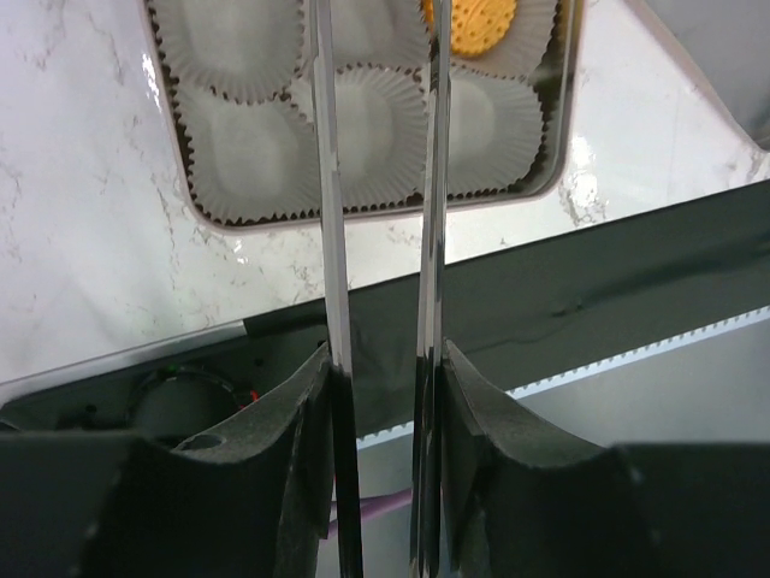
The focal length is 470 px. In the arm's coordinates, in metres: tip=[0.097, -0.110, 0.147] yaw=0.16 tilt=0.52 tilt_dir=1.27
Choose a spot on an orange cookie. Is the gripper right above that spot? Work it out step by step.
Orange cookie: at (479, 21)
Going straight down, the gripper lands at: (329, 226)
Gap right in the picture: about 0.078 m
Gap up in the picture: about 0.105 m
Picture right, in the arm's axes = (cos(yaw), sin(yaw)) = (cos(0.16), sin(0.16)) = (0.987, 0.159)
Picture up, in the arm's axes = (-sin(yaw), cos(yaw)) = (-0.159, 0.987)
Move = gap right * picture right + gap up * picture up = 0.078 * (0.987, 0.159) + 0.105 * (-0.159, 0.987) = (0.060, 0.116) m
Goal = tip + move = (0.097, -0.110) + (0.060, 0.116) = (0.157, 0.006) m
Distance to move = sqrt(0.060^2 + 0.116^2) = 0.131 m
Lined up (within 0.02 m)? 0.131 >= 0.02, so no
